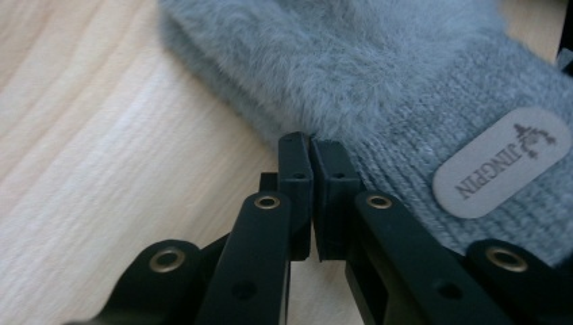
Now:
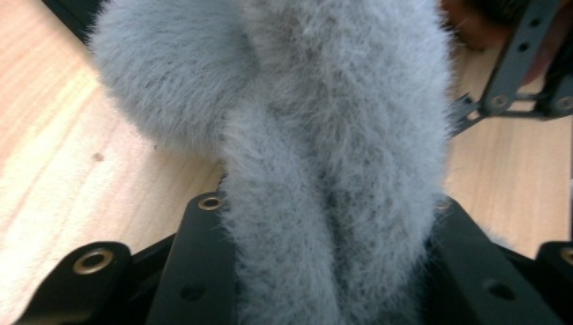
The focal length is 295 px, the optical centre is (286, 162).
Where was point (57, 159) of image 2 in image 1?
out of view
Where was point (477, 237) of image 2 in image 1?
on the gripper
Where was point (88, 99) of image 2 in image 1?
out of view
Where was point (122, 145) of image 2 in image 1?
out of view
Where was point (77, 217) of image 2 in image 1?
[135, 30]
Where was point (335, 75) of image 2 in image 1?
out of view
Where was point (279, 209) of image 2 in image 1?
out of view
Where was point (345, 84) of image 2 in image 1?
out of view
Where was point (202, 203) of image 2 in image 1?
on the gripper
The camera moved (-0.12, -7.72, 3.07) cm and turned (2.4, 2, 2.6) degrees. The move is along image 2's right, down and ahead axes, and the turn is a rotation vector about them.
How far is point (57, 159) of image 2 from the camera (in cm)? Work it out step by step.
Match in image 1: out of view, so can't triangulate
Depth by eye: about 11.9 cm
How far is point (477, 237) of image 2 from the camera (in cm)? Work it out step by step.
Match in image 1: it moves with the camera, so can't triangulate
Depth by eye: about 6.3 cm
